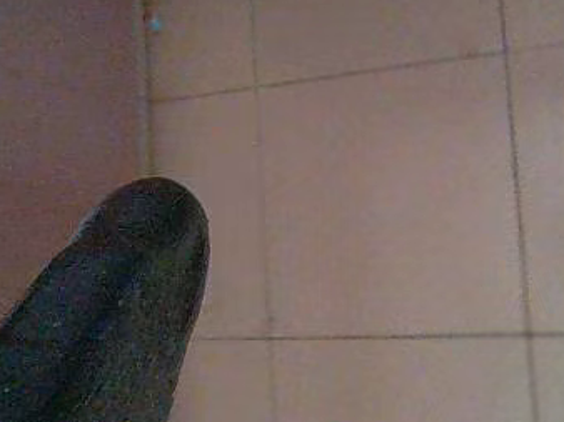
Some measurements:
**Now determine: pixel 72,257 or pixel 197,124, which is farther from the camera?**
pixel 197,124

**30 centimetres: is pixel 488,137 farther than that from the camera?**
Yes

**Which is nearer to us in this shot, pixel 105,231 or pixel 262,207?**
pixel 105,231

**What's the camera's distance to pixel 279,184 in cm?**
83.2

**Does pixel 556,404 fall at a range of less than 40 centimetres from the camera?**
No

**If I drew a straight line from pixel 488,137 to pixel 279,184, how long would it be in cm?**
26.2

